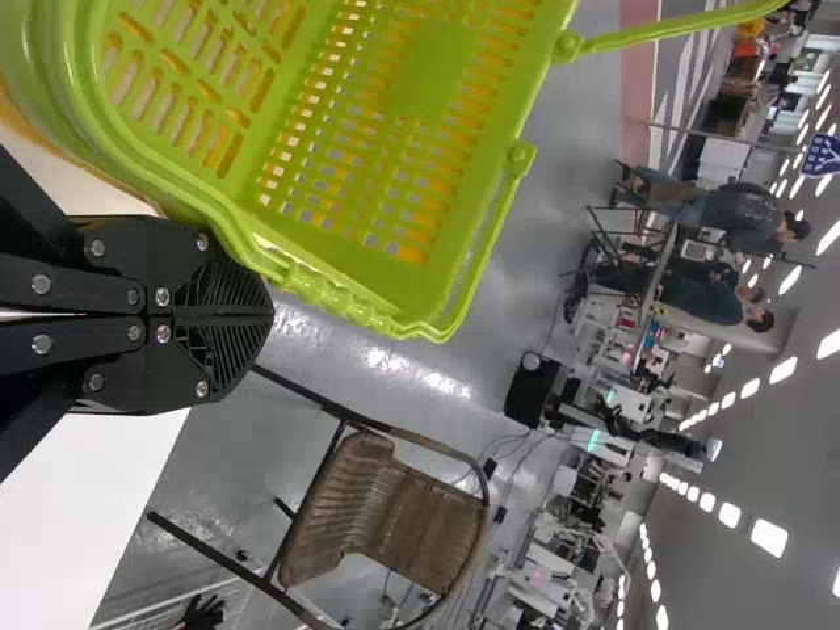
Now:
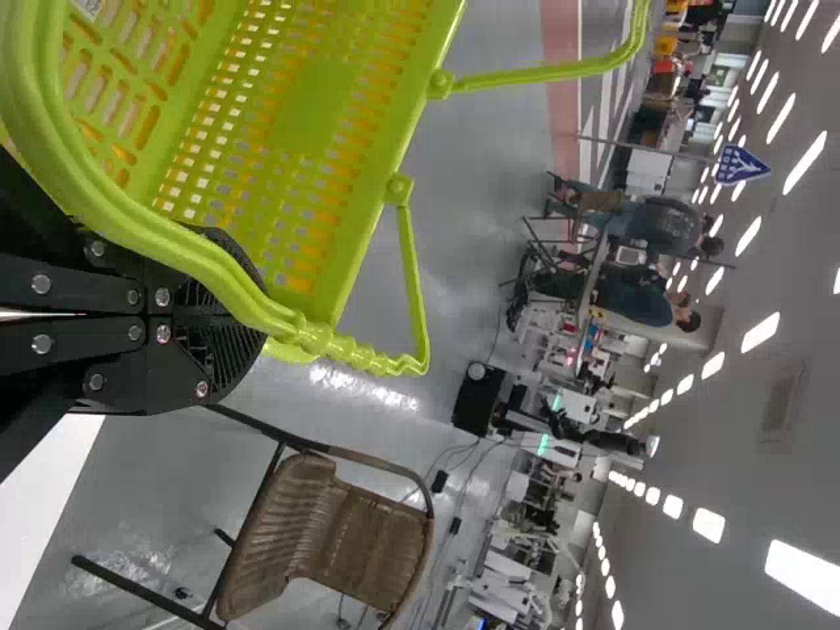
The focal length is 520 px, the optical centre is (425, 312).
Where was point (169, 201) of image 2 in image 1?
[280, 165]
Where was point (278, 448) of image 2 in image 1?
[340, 425]
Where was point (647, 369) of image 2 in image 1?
[708, 370]
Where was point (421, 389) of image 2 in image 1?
[477, 376]
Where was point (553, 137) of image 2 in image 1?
[623, 124]
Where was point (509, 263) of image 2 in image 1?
[571, 253]
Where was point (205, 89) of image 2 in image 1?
[318, 53]
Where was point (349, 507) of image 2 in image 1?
[405, 488]
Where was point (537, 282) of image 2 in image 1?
[598, 275]
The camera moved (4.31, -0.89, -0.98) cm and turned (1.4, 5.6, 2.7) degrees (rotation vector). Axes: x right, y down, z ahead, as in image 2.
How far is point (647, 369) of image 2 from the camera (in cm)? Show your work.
In image 1: (708, 370)
Lens distortion: small
With the camera's turn undone = (708, 370) rotated by (-1.4, -5.6, -2.7) degrees = (648, 368)
Shift in x = 648 - 647 = 1 px, too small to triangulate
Depth ~ 981.4 cm
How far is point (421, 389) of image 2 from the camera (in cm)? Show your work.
In image 1: (477, 376)
Lens distortion: small
With the camera's turn undone = (477, 376) rotated by (-1.4, -5.6, -2.7) degrees = (429, 387)
Shift in x = 429 - 421 = 8 px, too small to triangulate
Depth ~ 347.9 cm
